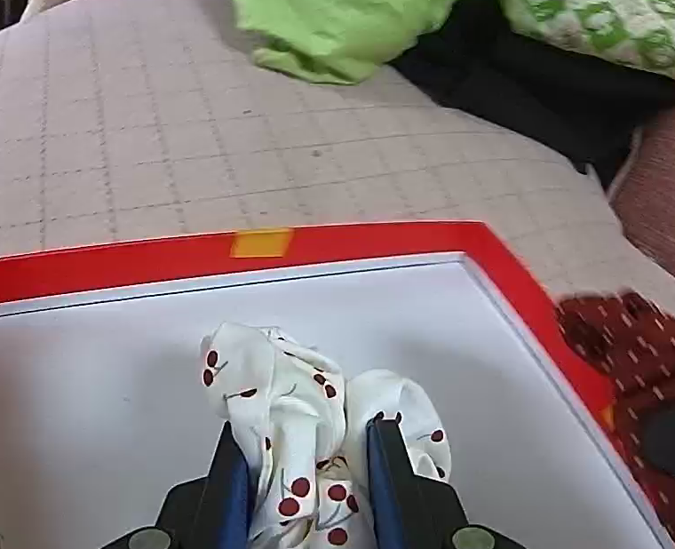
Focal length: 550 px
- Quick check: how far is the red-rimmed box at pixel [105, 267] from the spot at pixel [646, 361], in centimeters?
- ~18.8 centimeters
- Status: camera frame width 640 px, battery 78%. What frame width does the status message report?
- The reported frame width is 640 px.
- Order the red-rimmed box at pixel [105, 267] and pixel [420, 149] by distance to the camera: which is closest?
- The red-rimmed box at pixel [105, 267], it seems.
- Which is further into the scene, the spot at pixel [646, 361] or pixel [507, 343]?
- Pixel [507, 343] sits farther back.
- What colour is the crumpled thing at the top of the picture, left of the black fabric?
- It is bright lime green.
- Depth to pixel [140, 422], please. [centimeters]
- Roughly 16.9 centimeters from the viewpoint.
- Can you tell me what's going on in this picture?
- A gripper with black and blue jaws holds a bunched white cloth item with a cherry-like print over a white surface with a red border, which rests on a pale, grid-patterned fabric.
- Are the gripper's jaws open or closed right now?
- Partly closed, around patterned fabric.
